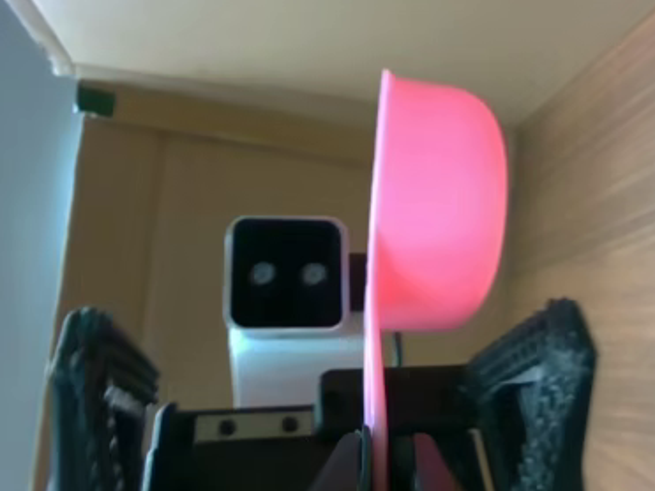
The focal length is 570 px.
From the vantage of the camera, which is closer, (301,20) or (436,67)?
(301,20)

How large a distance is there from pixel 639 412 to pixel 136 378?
1.903 ft

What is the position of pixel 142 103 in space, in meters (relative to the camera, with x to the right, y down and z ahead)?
(-0.300, -0.233, 0.978)

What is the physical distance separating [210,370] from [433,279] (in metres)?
0.89

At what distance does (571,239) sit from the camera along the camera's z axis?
76.4 centimetres

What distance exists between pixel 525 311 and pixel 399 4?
500 mm

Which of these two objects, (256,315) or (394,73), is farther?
(394,73)

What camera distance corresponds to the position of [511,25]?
0.70 m

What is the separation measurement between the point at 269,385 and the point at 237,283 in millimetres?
41

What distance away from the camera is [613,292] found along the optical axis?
64.4cm

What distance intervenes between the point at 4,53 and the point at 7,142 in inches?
14.40

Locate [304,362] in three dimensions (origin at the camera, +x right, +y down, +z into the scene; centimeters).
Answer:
(-0.8, 4.3, 21.2)

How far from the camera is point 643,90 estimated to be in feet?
2.06

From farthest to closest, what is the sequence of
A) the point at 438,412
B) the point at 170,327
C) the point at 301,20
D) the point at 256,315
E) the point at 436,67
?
the point at 170,327 > the point at 436,67 > the point at 301,20 > the point at 256,315 > the point at 438,412

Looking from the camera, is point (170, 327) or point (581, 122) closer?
point (581, 122)

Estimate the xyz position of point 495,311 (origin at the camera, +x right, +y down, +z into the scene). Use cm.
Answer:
(29.4, 11.6, 97.3)

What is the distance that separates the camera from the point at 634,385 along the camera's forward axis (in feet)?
1.91

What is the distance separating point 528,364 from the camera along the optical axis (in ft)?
0.43

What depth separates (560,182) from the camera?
81.4cm

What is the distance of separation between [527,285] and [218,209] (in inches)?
20.57

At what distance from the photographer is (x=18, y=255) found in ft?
7.84

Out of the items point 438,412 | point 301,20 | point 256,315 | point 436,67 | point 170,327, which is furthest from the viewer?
point 170,327

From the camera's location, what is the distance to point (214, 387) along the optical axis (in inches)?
37.53
